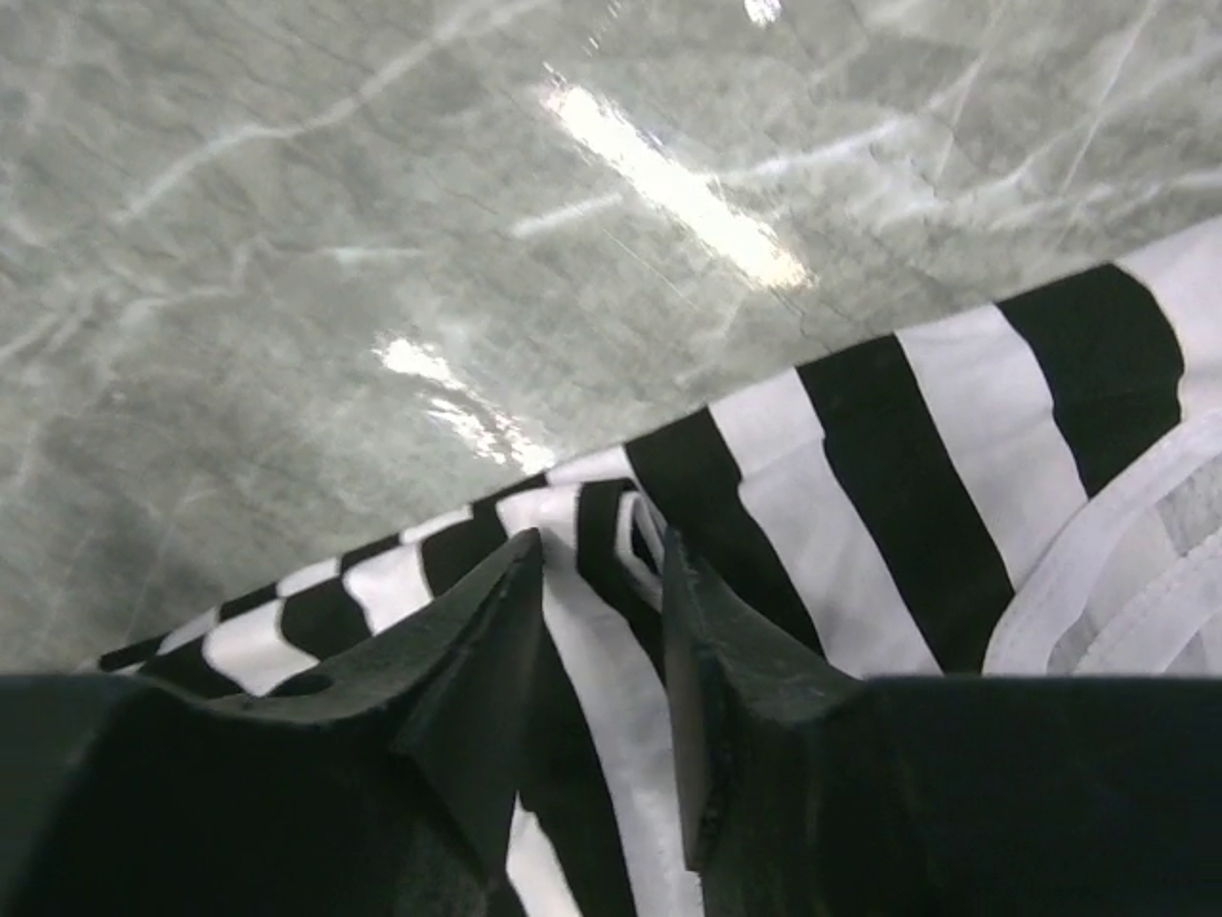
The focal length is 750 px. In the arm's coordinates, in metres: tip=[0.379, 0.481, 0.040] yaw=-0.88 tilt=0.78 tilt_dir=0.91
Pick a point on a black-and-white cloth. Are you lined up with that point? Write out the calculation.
Black-and-white cloth: at (927, 497)
Spot straight below the gripper: (600, 547)
Gap right in the picture ≈ 0.063 m
Gap up in the picture ≈ 0.010 m
Picture right, in the arm's axes = (cos(yaw), sin(yaw)) = (cos(-0.88), sin(-0.88)) = (0.637, -0.771)
Picture up, in the arm's axes = (-sin(yaw), cos(yaw)) = (0.771, 0.637)
Move = gap right * picture right + gap up * picture up = 0.063 * (0.637, -0.771) + 0.010 * (0.771, 0.637) = (0.048, -0.042) m
Target = tip + move = (0.379, 0.481) + (0.048, -0.042) = (0.427, 0.439) m
Length of the move = sqrt(0.048^2 + (-0.042)^2) = 0.064 m
Lined up (within 0.02 m)? 0.064 >= 0.02, so no
